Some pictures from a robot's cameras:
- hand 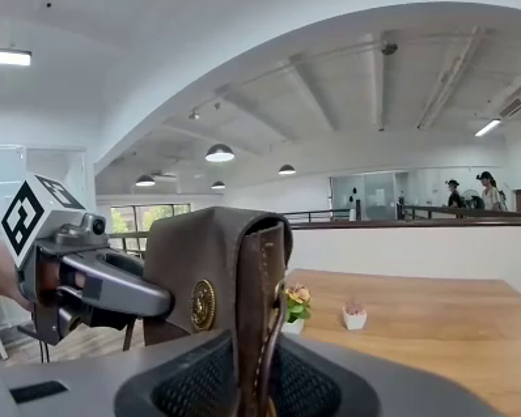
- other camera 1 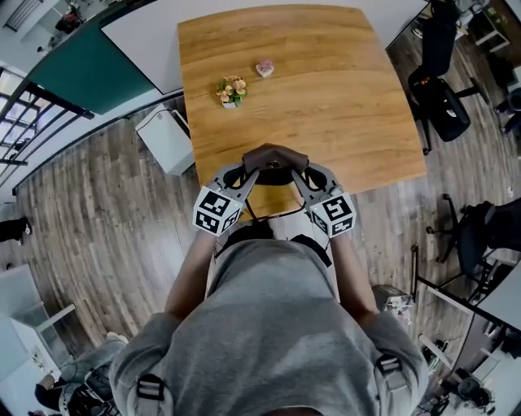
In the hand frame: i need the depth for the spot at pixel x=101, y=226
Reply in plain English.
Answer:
Along the camera's viewing axis, the spot at pixel x=101, y=226 is 7.7 in out.
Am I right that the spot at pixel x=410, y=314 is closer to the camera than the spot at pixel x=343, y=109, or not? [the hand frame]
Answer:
Yes
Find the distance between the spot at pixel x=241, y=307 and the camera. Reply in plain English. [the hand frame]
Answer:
The distance between the lens and the spot at pixel x=241, y=307 is 3.9 in.
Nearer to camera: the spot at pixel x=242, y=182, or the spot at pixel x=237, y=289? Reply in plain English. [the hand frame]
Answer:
Of the spot at pixel x=242, y=182 and the spot at pixel x=237, y=289, the lower depth value goes to the spot at pixel x=237, y=289.
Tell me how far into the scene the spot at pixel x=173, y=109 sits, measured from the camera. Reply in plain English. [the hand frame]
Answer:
The distance from the camera to the spot at pixel x=173, y=109 is 70.3 in.
